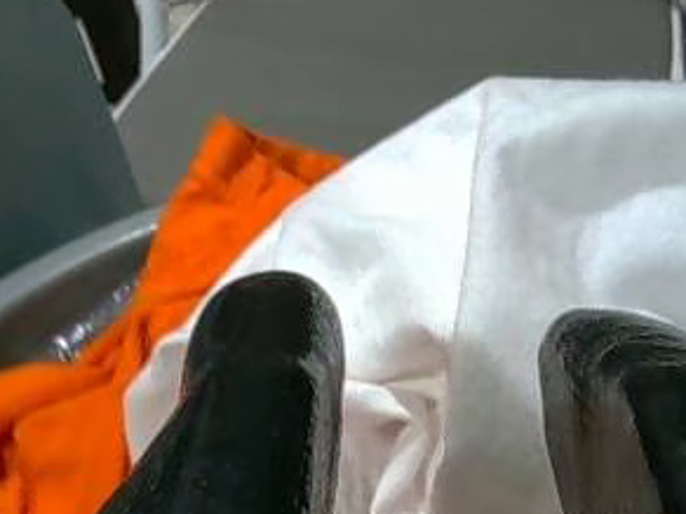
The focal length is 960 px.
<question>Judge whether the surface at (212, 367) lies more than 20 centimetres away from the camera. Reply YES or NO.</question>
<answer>NO</answer>
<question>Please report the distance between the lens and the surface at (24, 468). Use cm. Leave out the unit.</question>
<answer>22.4</answer>
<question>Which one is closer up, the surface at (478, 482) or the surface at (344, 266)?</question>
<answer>surface at (478, 482)</answer>
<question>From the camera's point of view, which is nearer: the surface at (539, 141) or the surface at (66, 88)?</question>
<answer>surface at (539, 141)</answer>
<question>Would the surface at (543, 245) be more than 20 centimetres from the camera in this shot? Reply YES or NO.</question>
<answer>NO</answer>
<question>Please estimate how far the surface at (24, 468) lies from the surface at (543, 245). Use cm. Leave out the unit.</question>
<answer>14.2</answer>
